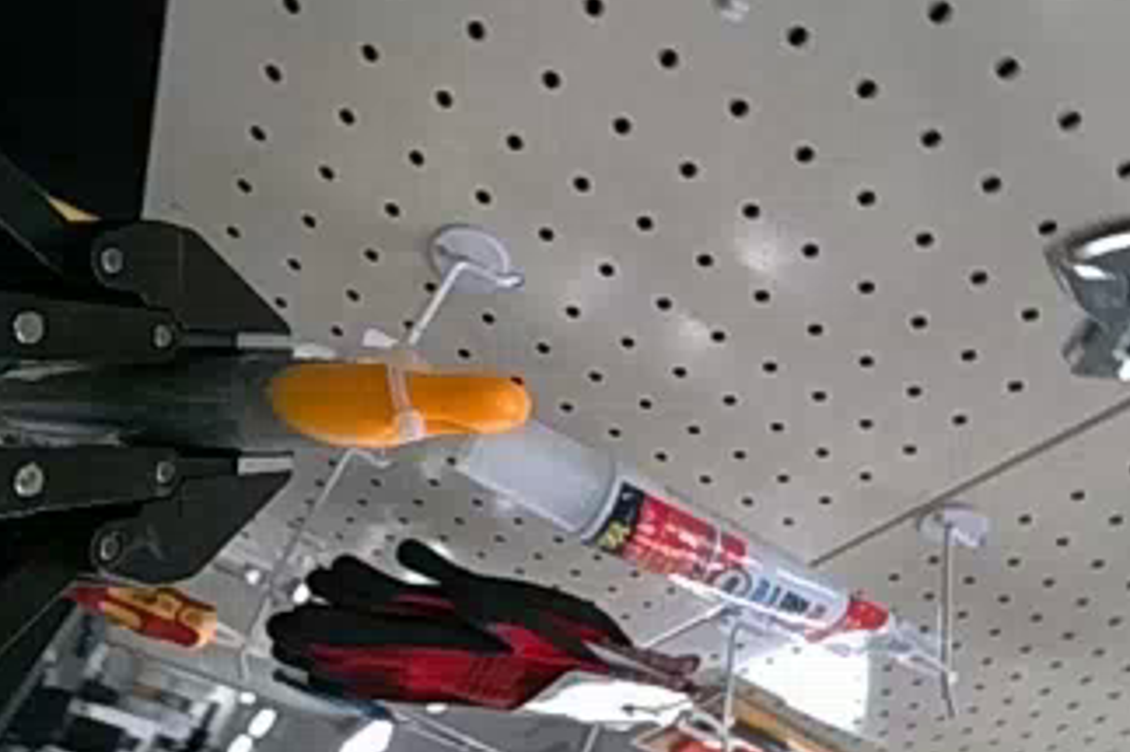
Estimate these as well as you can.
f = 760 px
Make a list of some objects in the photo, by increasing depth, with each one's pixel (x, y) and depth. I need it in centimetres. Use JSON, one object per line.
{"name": "red and white tube", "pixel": [582, 491], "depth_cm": 27.4}
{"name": "metal pegboard hook", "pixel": [463, 257], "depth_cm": 31.9}
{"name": "red and black glove", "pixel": [460, 638], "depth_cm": 37.9}
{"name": "metal pegboard hook", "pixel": [953, 526], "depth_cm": 39.6}

